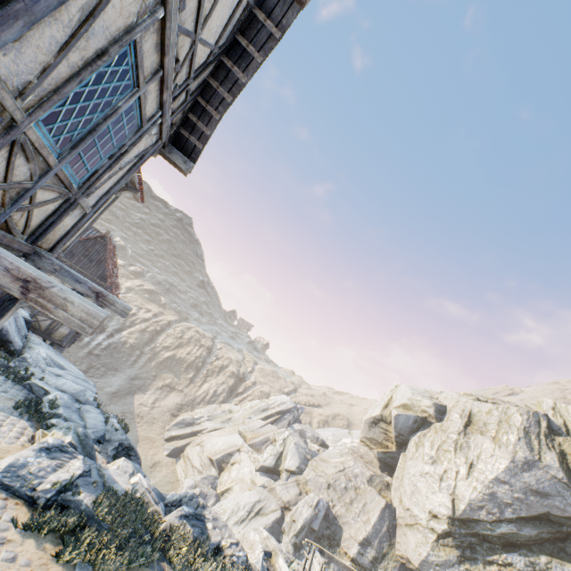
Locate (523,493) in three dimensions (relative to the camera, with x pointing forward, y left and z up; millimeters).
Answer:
(19047, -15862, -13898)

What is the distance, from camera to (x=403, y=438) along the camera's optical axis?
28.1 metres

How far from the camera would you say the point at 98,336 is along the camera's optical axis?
38969 mm

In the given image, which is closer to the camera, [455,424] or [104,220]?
[455,424]

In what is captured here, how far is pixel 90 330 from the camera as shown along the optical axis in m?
2.09

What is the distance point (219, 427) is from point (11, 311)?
36.7m

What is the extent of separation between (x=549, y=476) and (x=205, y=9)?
2922 centimetres

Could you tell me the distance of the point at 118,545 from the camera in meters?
5.57

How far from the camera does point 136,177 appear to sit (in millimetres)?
8305

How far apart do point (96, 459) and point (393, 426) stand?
27.8 metres

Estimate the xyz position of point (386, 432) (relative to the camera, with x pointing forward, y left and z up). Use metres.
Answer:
(30.55, -10.83, -15.70)

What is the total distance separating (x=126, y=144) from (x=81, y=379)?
11.2 m

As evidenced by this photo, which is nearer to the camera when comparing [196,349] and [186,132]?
[186,132]

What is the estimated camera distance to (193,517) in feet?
25.2

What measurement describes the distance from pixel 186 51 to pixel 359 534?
29.5 metres

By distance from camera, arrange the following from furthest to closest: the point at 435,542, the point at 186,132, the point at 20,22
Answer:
the point at 435,542
the point at 186,132
the point at 20,22

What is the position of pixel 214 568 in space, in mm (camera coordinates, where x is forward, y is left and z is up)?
(6574, 1633, -6523)

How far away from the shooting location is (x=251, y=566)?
24.7 ft

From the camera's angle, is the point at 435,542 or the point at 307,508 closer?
the point at 435,542

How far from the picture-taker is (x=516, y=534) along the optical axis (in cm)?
1827

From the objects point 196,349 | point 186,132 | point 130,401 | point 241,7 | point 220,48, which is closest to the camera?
point 241,7

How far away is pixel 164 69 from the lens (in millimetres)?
3707

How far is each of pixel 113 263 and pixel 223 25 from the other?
16.5 m
